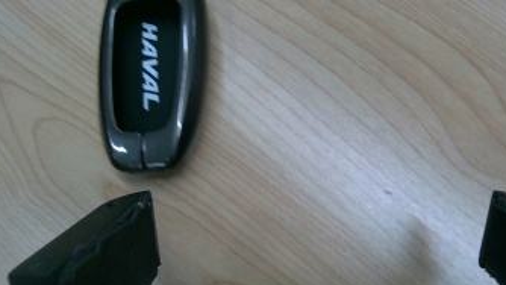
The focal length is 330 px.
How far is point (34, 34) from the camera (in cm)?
14.6
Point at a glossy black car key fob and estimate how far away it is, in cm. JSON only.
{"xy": [152, 47], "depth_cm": 13.0}
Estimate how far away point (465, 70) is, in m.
0.132
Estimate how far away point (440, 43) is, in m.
0.136
